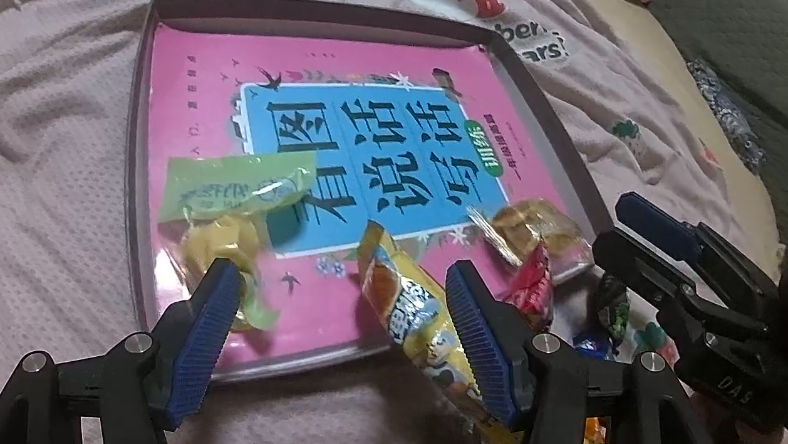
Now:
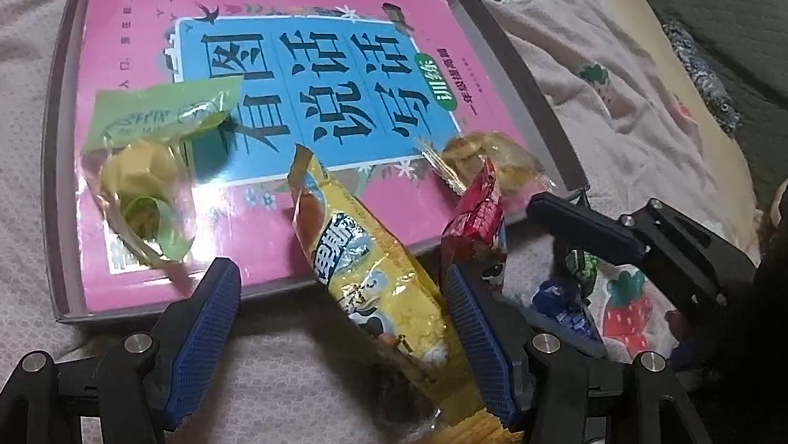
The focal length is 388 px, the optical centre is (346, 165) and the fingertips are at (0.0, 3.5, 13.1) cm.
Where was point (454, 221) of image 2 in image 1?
[512, 294]
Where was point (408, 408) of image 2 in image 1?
out of view
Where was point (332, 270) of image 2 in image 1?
[406, 331]
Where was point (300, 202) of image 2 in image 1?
[372, 272]
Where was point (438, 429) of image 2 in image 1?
out of view
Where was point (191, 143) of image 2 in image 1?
[266, 215]
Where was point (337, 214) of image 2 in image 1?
[408, 282]
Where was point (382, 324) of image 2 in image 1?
[452, 375]
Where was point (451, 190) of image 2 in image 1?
[502, 258]
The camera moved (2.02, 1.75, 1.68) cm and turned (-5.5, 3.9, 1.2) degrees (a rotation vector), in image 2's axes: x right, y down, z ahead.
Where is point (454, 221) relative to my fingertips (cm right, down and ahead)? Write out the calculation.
Match in image 1: (512, 294)
Lens distortion: too large to triangulate
Depth ≈ 13.3 cm
Right of the camera = (x − centre x) × depth ÷ focal length = (454 − 346) × 13.3 ÷ 388 = 3.7 cm
Down from the camera = (y − centre y) × depth ÷ focal length = (221 − 165) × 13.3 ÷ 388 = 1.9 cm
From the fingertips = (right, down, depth) − fingertips = (3.7, 1.9, 13.3) − (0.0, 3.5, 13.1) = (3.7, -1.6, 0.2) cm
Between the fingers? maybe
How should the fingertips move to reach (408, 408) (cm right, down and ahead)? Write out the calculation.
Match in image 1: out of view, so can't triangulate
Depth ≈ 14.1 cm
Right of the camera ≈ 2.6 cm
Down from the camera ≈ 10.4 cm
From the fingertips = (right, down, depth) − fingertips = (2.6, 10.4, 14.1) − (0.0, 3.5, 13.1) = (2.6, 6.9, 1.0) cm
Between the fingers? no
